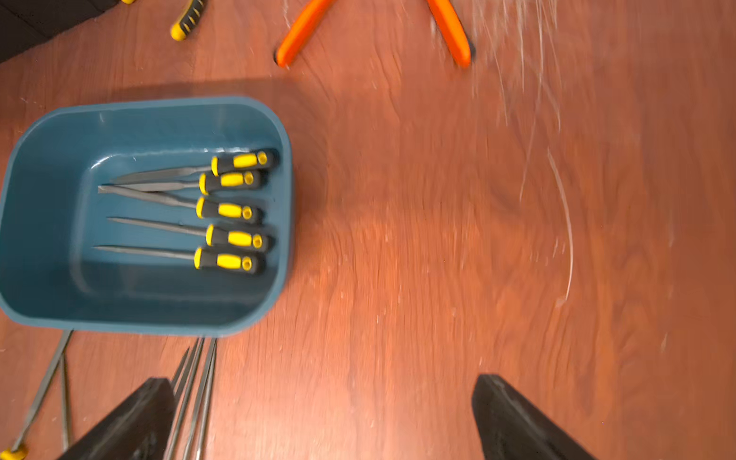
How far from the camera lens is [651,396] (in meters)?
0.27

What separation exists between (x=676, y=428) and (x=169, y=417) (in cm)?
34.0

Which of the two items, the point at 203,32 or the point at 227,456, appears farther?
the point at 203,32

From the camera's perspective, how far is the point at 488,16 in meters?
0.31

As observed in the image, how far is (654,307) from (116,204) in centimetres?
46.6

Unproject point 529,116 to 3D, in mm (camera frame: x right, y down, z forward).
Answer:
(139, -94, 297)

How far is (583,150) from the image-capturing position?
29.3cm

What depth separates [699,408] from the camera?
26.9cm

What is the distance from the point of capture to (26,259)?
0.24m

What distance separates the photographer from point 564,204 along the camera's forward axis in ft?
0.94

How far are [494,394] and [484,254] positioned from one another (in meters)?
0.20

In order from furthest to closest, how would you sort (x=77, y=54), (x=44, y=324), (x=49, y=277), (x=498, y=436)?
(x=77, y=54) → (x=49, y=277) → (x=44, y=324) → (x=498, y=436)

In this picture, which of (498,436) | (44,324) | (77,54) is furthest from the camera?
(77,54)

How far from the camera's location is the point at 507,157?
29.1 cm

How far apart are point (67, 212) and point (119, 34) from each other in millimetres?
190

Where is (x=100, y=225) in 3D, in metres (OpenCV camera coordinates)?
(-0.258, -0.004, 0.275)

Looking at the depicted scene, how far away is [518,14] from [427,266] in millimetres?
236

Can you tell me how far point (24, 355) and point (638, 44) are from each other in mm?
620

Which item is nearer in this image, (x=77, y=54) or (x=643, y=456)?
(x=643, y=456)

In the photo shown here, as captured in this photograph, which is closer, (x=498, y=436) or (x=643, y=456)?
(x=498, y=436)

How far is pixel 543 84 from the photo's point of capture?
30.1cm

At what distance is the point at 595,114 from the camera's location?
298 mm

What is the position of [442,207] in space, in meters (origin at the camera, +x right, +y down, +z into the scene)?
(0.061, -0.019, 0.285)
